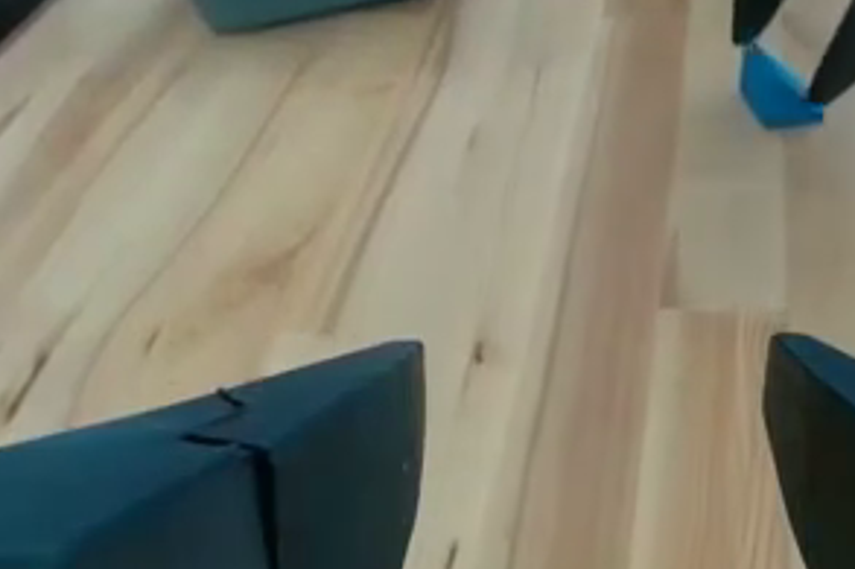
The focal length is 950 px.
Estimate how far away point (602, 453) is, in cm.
29.1
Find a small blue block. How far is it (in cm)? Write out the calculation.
Location: (771, 88)
Endpoints: (743, 53), (799, 127)
Apparent size = √((799 − 743)² + (127 − 53)²) = 93 px
Real size ≈ 4.0 cm
Depth = focal length × real size ÷ apparent size = 950 × 4.0 ÷ 93 = 40.9 cm
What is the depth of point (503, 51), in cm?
46.0
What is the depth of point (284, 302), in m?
0.35
